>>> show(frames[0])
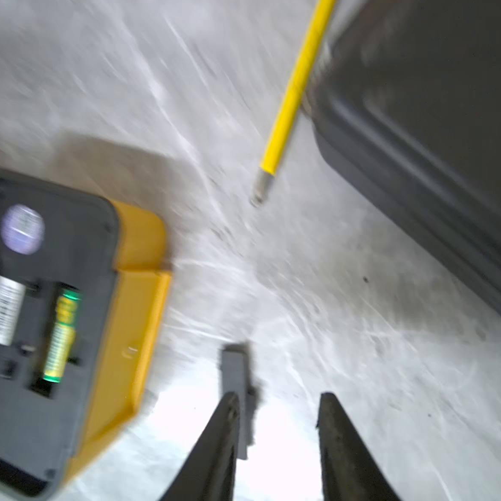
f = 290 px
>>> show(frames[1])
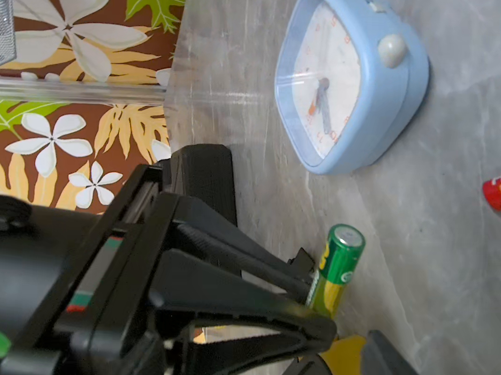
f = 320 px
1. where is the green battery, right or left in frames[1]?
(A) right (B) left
A
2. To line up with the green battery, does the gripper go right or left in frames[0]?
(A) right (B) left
B
